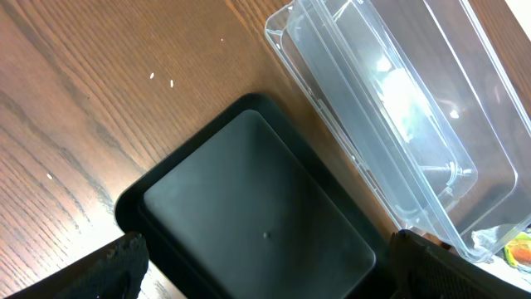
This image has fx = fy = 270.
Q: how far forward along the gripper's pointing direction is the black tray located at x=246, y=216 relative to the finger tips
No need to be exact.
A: Something like 17 centimeters.
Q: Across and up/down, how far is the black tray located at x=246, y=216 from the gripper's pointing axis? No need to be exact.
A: The gripper should go 2 centimeters to the left and 13 centimeters down.
